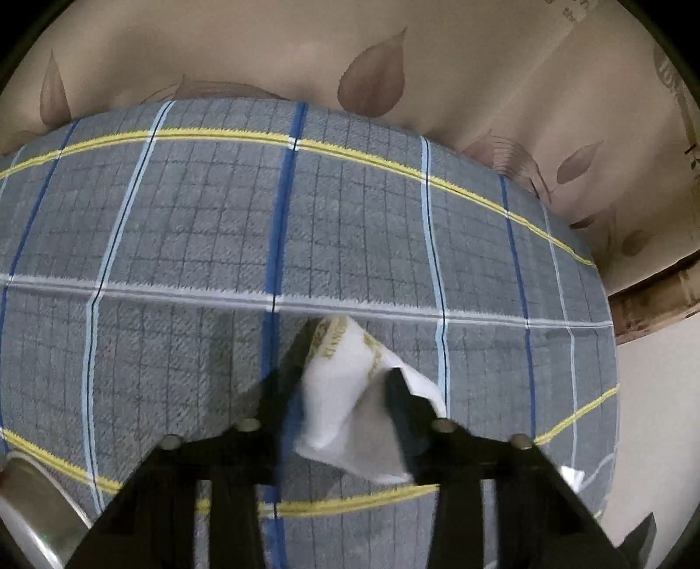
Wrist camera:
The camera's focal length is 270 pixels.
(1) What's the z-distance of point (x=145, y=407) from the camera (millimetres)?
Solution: 91 millimetres
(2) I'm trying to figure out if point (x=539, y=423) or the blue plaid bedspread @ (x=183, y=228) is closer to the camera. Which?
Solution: the blue plaid bedspread @ (x=183, y=228)
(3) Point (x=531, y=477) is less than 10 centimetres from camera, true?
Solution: yep
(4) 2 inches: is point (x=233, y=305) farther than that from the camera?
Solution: yep
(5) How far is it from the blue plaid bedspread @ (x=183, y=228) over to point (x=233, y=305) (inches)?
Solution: 2.1 inches
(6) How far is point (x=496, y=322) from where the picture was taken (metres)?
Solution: 0.172 metres
